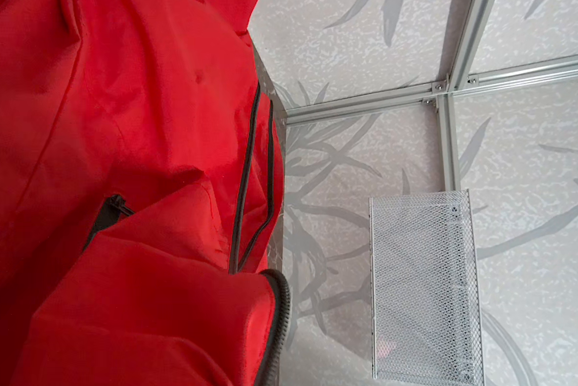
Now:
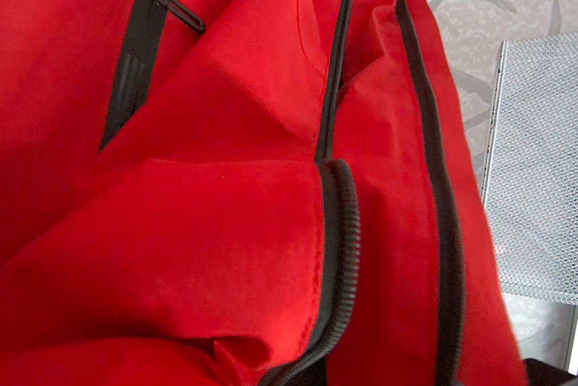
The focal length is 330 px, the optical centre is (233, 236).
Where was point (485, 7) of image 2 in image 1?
[362, 171]
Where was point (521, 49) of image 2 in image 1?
[384, 201]
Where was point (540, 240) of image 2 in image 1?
[424, 337]
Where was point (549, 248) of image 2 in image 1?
[431, 343]
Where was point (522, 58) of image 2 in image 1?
[387, 206]
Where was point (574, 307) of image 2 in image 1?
out of view
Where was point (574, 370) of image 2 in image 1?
out of view
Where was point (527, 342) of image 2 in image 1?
out of view
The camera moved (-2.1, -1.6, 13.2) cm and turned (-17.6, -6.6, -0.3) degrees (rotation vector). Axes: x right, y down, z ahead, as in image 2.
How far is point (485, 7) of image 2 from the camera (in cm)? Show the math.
In image 1: (362, 171)
Lens distortion: small, but non-square pixels can throw off triangulation
Estimated depth ≈ 57.1 cm
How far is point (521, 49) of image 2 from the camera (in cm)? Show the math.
In image 1: (384, 201)
Lens distortion: small, but non-square pixels can throw off triangulation
Estimated depth ≈ 49.8 cm
